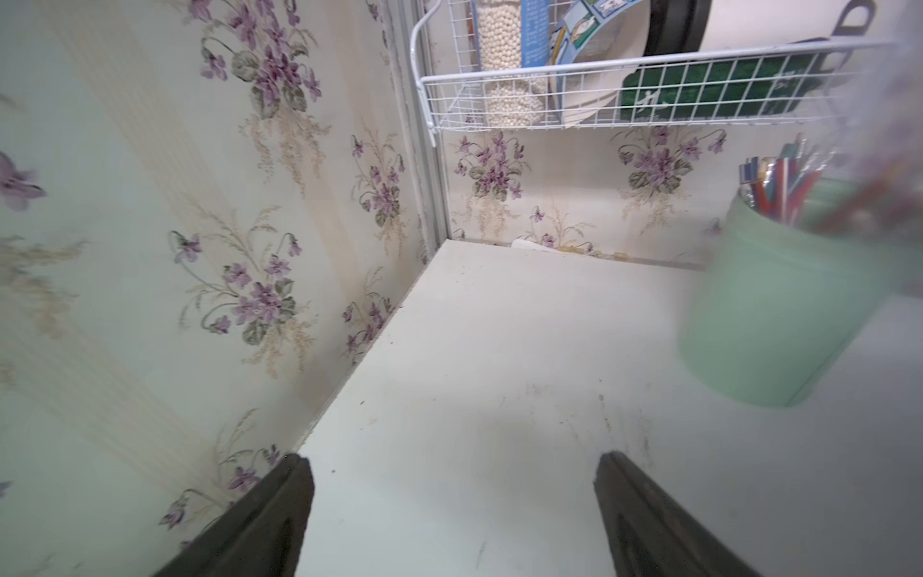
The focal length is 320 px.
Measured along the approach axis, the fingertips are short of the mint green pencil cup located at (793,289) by 13.2 centimeters.
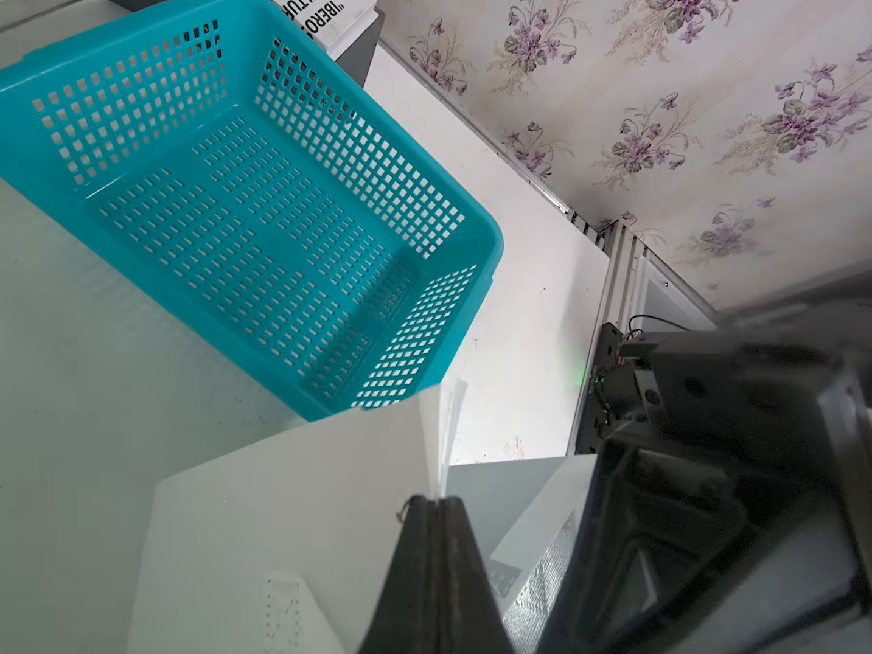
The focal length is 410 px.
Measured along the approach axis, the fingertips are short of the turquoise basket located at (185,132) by 36.8 centimeters.
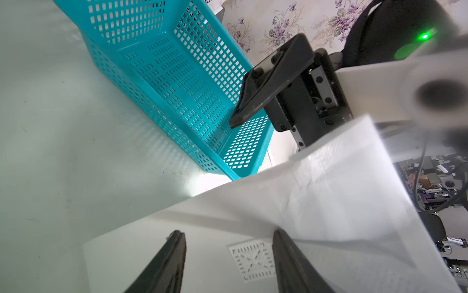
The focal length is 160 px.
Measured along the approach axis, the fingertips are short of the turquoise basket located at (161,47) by 36.3 centimeters.
